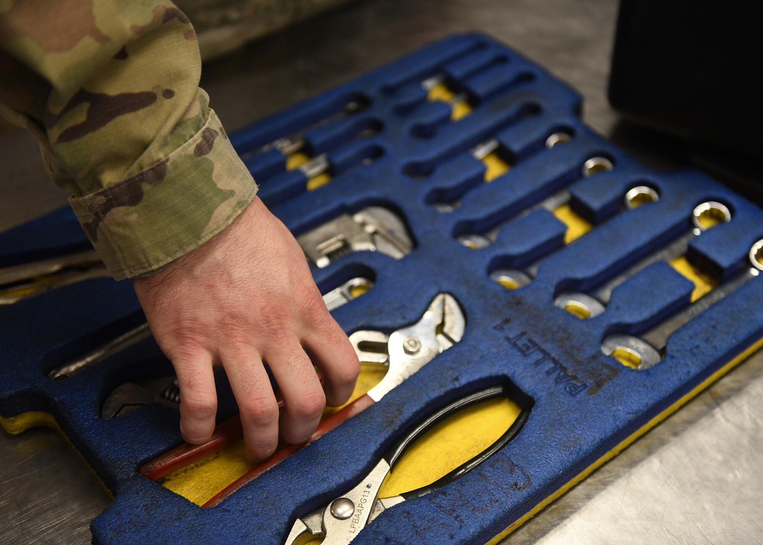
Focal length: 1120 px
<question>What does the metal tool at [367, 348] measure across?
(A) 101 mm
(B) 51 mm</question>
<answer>B</answer>
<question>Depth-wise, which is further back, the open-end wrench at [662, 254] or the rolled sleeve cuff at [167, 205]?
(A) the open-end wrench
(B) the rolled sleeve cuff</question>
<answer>A</answer>
